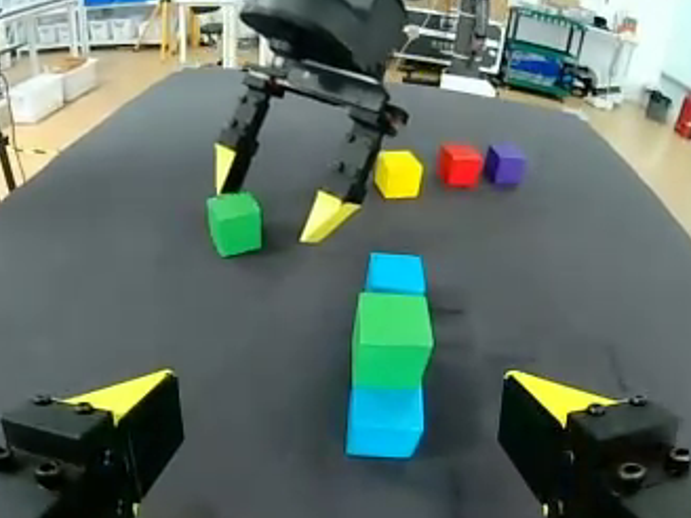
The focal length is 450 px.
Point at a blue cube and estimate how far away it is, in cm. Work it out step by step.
Location: (392, 274)
Edges: (366, 271), (423, 276)
Apparent size = sqrt((423 - 366)**2 + (276 - 271)**2) = 57 px
Physical size ~ 3.2 cm
Depth = focal length * physical size / apparent size = 450 * 3.2 / 57 = 25.3 cm
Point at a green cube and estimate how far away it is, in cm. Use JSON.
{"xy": [392, 327], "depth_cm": 17.5}
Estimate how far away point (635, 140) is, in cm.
313.7
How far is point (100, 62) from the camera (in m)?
3.588
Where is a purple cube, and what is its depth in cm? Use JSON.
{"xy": [504, 165], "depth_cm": 41.6}
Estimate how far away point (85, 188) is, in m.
0.346
